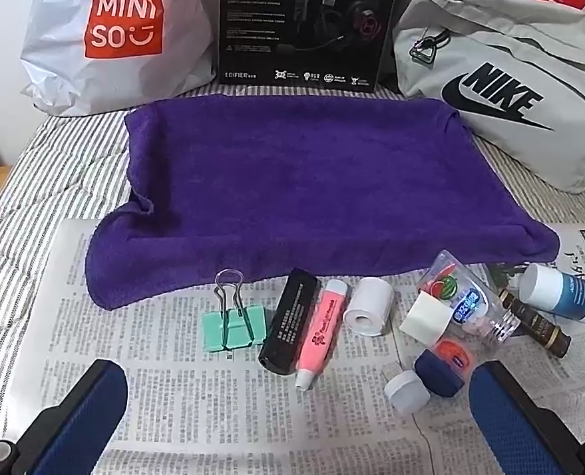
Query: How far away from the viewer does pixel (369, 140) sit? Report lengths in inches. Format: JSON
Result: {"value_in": 17.2}
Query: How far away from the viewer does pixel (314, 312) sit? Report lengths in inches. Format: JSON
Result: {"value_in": 11.2}
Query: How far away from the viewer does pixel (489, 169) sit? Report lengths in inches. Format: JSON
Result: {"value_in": 14.6}
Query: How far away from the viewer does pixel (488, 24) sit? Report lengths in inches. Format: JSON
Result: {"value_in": 16.3}
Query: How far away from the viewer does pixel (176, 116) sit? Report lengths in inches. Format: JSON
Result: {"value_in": 15.9}
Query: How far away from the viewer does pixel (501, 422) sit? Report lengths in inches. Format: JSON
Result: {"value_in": 3.3}
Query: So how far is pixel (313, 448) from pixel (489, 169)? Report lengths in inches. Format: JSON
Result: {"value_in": 12.1}
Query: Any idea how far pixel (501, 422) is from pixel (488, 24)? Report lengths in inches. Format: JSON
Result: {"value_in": 19.3}
